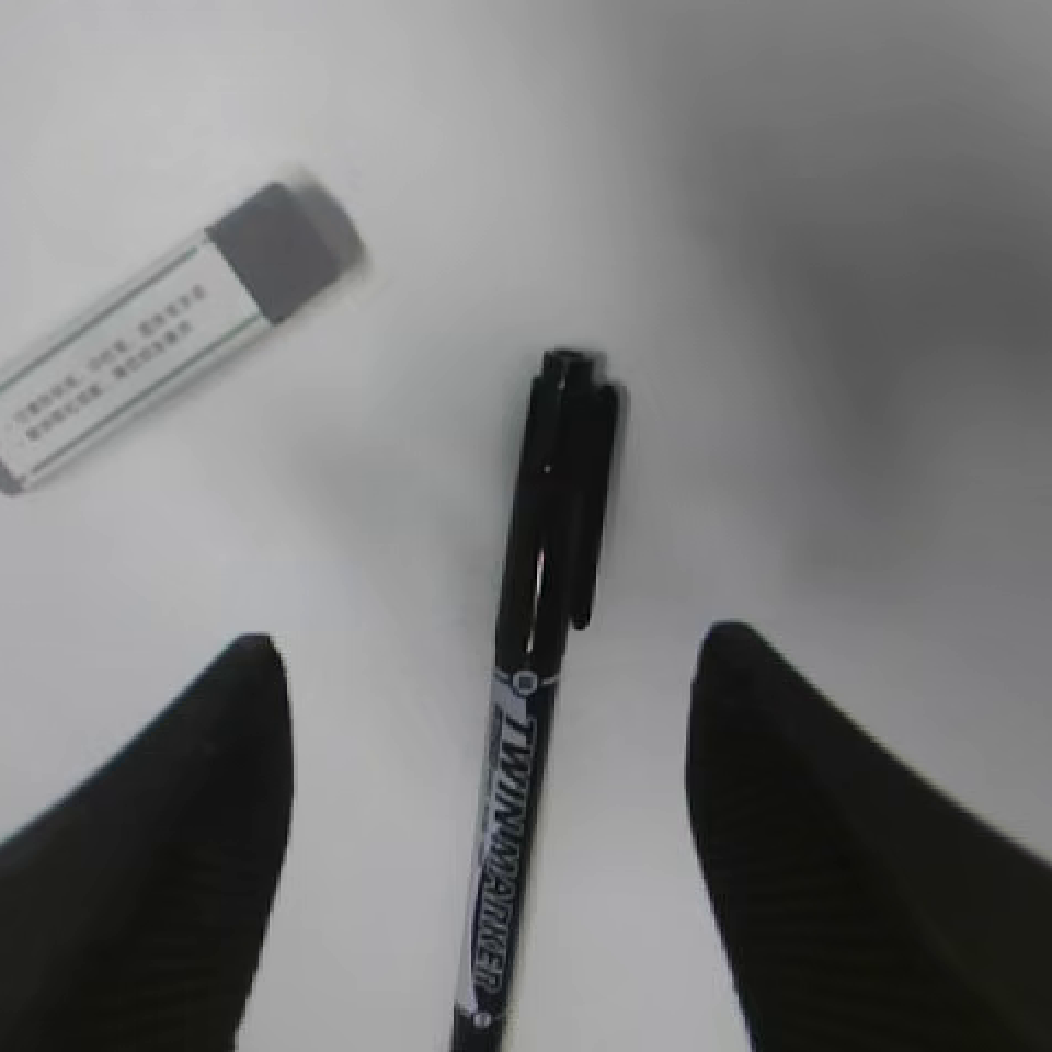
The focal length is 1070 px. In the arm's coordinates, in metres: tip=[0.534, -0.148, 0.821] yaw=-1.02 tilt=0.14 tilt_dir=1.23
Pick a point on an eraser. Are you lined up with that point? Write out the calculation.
Eraser: pixel (231, 283)
Where the gripper would land: (514, 571)
Error right in the picture ≈ -0.039 m
Error up in the picture ≈ 0.042 m
Picture right, in the arm's axes = (cos(yaw), sin(yaw)) = (cos(-1.02), sin(-1.02)) = (0.523, -0.852)
Picture up, in the arm's axes = (-sin(yaw), cos(yaw)) = (0.852, 0.523)
Move = error right · picture right + error up · picture up = -0.039 · (0.523, -0.852) + 0.042 · (0.852, 0.523) = (0.015, 0.055) m
Target = tip + move = (0.534, -0.148) + (0.015, 0.055) = (0.549, -0.093) m
Distance to move = √(0.015² + 0.055²) = 0.057 m
Lined up (within 0.02 m)? 0.057 ≥ 0.02, so no
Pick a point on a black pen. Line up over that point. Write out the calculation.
Black pen: pixel (568, 448)
Where the gripper would land: (514, 571)
Error right in the picture ≈ 0.007 m
Error up in the picture ≈ 0.019 m
Picture right, in the arm's axes = (cos(yaw), sin(yaw)) = (cos(-1.02), sin(-1.02)) = (0.523, -0.852)
Picture up, in the arm's axes = (-sin(yaw), cos(yaw)) = (0.852, 0.523)
Move = error right · picture right + error up · picture up = 0.007 · (0.523, -0.852) + 0.019 · (0.852, 0.523) = (0.020, 0.004) m
Target = tip + move = (0.534, -0.148) + (0.020, 0.004) = (0.554, -0.144) m
Distance to move = √(0.020² + 0.004²) = 0.02040 m
Lined up before the move (within 0.02 m)? 0.02040 ≥ 0.02, so no
